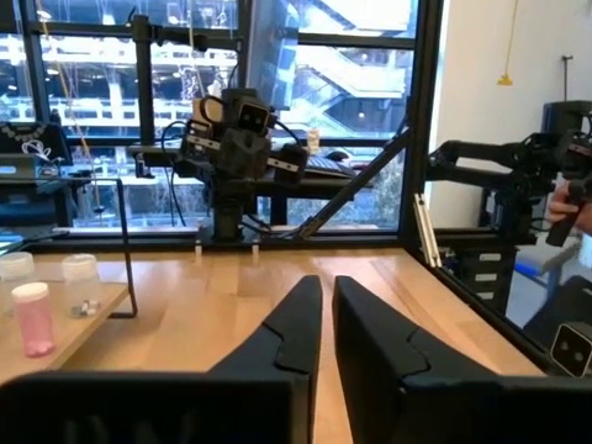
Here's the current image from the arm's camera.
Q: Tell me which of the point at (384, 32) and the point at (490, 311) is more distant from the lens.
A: the point at (384, 32)
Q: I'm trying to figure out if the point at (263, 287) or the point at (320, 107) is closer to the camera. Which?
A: the point at (263, 287)
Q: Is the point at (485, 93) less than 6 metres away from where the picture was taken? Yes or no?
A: yes
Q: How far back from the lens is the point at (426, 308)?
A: roughly 0.54 metres
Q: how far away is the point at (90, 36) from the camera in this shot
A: roughly 2.64 metres
